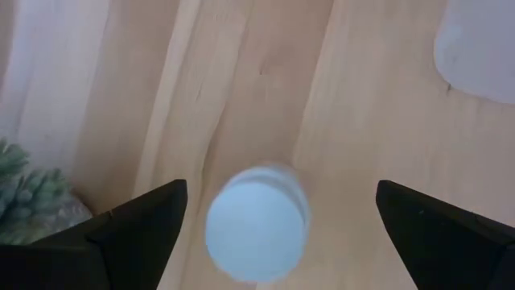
[INFO] the bottle at (257,232) lateral offset from jaws (meters): 0.011 to the left
[INFO] the bottle at (257,232) depth estimate (meters): 0.085
